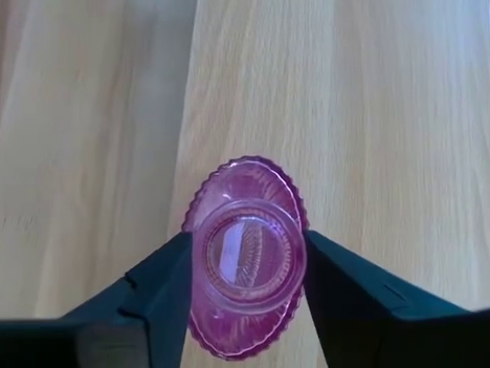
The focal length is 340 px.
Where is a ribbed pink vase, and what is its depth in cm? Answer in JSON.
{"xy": [245, 220], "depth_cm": 10.8}
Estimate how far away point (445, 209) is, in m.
0.197
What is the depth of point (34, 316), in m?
0.203
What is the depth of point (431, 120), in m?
0.205
